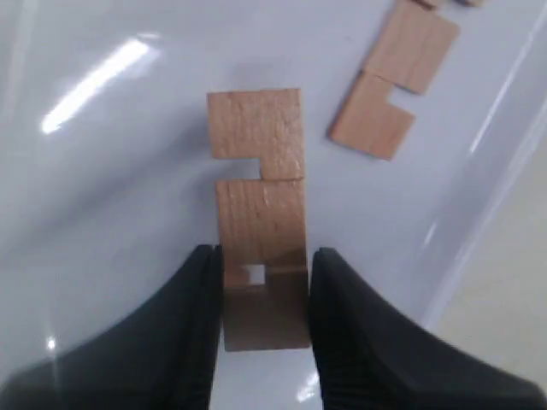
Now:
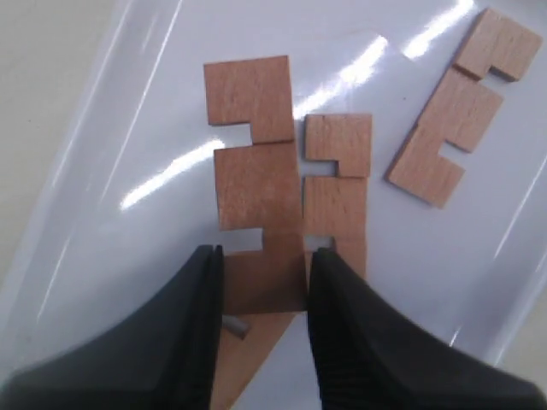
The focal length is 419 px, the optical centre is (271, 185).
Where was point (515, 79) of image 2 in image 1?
[473, 4]
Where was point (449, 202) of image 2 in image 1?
[399, 152]
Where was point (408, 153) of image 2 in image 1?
[354, 105]
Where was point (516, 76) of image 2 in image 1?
[474, 1]
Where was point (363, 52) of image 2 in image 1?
out of view
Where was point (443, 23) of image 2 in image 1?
out of view
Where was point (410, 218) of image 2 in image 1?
[358, 174]
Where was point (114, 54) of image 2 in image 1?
out of view
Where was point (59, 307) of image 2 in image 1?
out of view
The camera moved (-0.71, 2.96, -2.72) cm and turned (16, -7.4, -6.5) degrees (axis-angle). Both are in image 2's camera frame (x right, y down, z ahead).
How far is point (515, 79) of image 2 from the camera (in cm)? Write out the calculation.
Match in image 1: (473, 4)
Lens distortion: small
With the camera's turn undone = (473, 4) rotated by (-16, 7.4, 6.5) degrees = (540, 149)
Parallax in y = 149 - 79 = 70 px
Pixels from centre = 149 - 185 = -36 px
Depth = (focal length * move down - pixels from centre * move ahead) / parallax = (419 * 2.96 - (-36) * (-2.72)) / 70 = (1240.24 - 97.92) / 70 = 1142.32 / 70 = 16.3 cm
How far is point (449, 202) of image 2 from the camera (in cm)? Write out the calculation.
Match in image 1: (399, 152)
Lens distortion: small
With the camera's turn undone = (399, 152) rotated by (-16, 7.4, 6.5) degrees = (461, 291)
Parallax in y = 291 - 202 = 89 px
Pixels from centre = 291 - 185 = 106 px
Depth = (focal length * move down - pixels from centre * move ahead) / parallax = (419 * 2.96 - 106 * (-2.72)) / 89 = (1240.24 - (-288.32)) / 89 = 1528.56 / 89 = 17.2 cm
